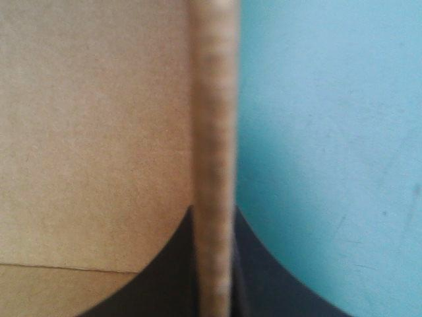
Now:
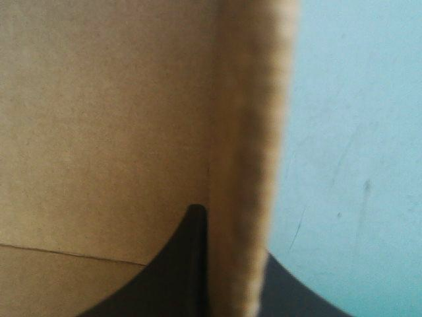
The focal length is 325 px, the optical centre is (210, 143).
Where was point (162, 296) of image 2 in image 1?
on the gripper
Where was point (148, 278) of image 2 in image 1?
on the gripper
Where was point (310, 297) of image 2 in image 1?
on the gripper
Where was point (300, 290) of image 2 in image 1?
on the gripper
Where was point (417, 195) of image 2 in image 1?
out of view
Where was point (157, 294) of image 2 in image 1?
on the gripper
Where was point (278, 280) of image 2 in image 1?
on the gripper
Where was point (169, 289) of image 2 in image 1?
on the gripper
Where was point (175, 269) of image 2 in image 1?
on the gripper
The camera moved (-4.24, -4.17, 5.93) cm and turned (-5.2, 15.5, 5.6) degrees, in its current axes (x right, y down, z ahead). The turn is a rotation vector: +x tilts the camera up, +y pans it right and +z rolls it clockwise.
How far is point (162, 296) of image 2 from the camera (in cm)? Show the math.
In image 1: it moves with the camera, so can't triangulate
Depth by eye: about 6.6 cm
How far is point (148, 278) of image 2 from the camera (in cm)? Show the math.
In image 1: it moves with the camera, so can't triangulate
Depth by eye: about 7.3 cm
